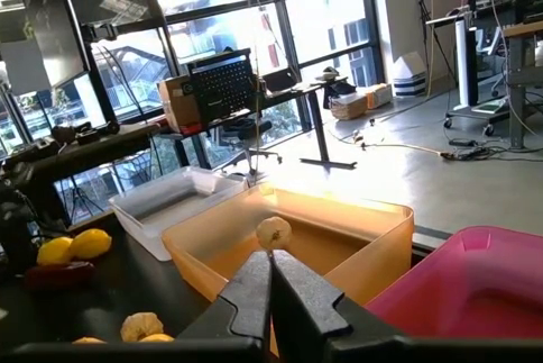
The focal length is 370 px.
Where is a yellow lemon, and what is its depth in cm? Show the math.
Position in the image: (55, 253)
Edge pixels: (38, 251), (70, 251)
Apparent span = 70 - 38 = 32 px
Physical span ≈ 5.6 cm
Depth = focal length × physical span / apparent span = 370 × 5.6 / 32 = 64.8 cm
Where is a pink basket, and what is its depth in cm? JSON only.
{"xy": [500, 286], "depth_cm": 29.1}
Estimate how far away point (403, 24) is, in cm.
507.2
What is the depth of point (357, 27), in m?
5.108
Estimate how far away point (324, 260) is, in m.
0.427
